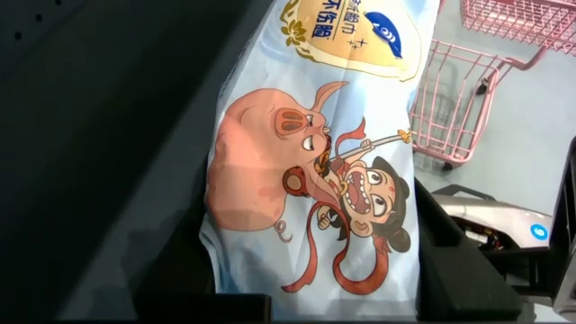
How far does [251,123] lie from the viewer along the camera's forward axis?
10.3 centimetres

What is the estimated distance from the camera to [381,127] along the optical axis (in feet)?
0.32

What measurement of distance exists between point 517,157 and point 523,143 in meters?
0.08

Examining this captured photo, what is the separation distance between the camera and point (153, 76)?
9.82 inches

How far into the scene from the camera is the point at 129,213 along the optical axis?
19.7 cm

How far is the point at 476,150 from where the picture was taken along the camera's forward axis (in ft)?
3.95

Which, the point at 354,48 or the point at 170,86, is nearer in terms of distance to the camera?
the point at 354,48

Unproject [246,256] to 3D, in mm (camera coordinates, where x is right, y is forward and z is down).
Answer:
(-12, 87, 26)

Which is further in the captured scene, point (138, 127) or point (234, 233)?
point (138, 127)

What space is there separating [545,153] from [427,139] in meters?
0.49

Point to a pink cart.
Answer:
(487, 81)

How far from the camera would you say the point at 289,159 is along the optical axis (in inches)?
3.79

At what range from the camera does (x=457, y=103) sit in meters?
1.32

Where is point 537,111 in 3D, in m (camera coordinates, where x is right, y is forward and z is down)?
(1.112, 1.305, -0.249)

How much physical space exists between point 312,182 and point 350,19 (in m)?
0.07

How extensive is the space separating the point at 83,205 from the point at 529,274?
2.806 ft

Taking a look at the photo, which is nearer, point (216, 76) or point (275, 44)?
point (275, 44)

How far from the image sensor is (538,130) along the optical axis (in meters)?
1.27
